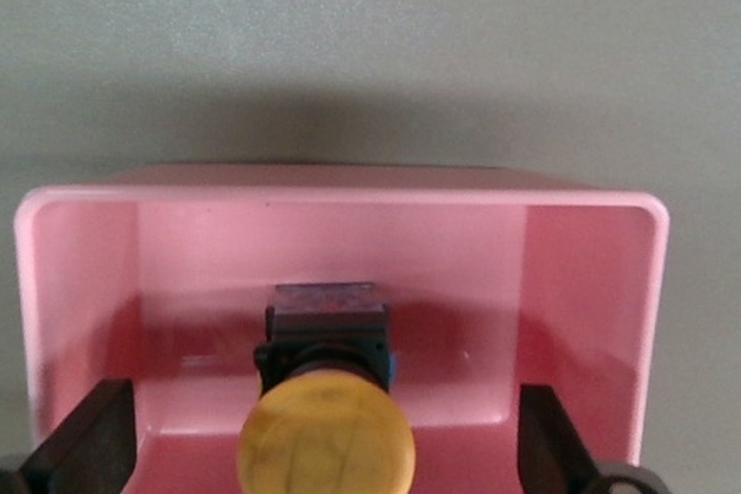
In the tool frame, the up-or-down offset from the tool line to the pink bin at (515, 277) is 0.5 inches up.
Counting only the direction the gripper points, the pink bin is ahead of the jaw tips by 2.5 inches.
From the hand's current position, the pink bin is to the right.
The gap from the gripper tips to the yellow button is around 1.0 inches.
